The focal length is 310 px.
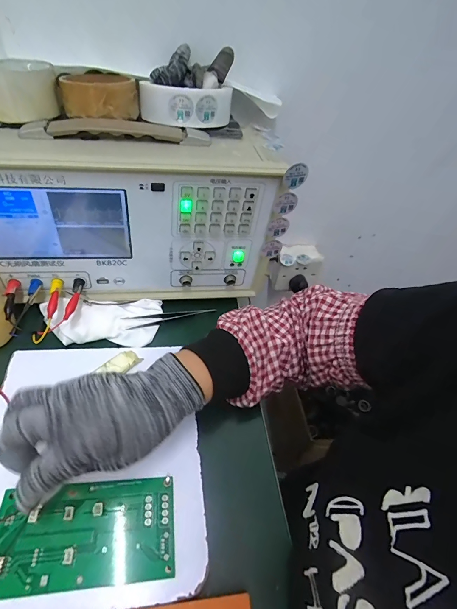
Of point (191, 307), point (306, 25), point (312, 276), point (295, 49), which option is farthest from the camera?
point (312, 276)

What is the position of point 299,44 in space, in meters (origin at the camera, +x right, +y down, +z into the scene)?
(0.067, -0.248, 0.288)

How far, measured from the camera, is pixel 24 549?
0.235 m

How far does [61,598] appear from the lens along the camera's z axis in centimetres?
22.5

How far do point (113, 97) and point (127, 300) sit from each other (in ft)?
0.769

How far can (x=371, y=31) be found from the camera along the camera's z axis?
215 mm

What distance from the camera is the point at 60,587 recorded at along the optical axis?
22.9cm

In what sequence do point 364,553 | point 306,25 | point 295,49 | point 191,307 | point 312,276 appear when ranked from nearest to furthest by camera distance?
point 364,553 → point 306,25 → point 295,49 → point 191,307 → point 312,276

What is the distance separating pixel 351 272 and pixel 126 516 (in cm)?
63.9

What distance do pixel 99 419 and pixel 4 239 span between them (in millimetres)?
235

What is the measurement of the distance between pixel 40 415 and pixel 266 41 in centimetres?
41.2

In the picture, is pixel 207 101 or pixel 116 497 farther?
pixel 207 101

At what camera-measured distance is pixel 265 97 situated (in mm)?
429

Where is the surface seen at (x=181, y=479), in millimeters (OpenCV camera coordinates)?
(-43, 154, 288)

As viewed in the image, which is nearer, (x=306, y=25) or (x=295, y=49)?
(x=306, y=25)

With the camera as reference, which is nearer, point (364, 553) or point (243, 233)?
point (364, 553)

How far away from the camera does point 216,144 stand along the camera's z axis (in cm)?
33.5

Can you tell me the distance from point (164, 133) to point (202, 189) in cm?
8.0

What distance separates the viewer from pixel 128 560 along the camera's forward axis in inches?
9.64

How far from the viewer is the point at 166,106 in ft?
1.051

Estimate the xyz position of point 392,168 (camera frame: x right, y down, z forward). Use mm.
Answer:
(248, -211, 488)

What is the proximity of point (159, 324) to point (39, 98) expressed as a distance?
281 millimetres

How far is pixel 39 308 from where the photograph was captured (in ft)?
1.214
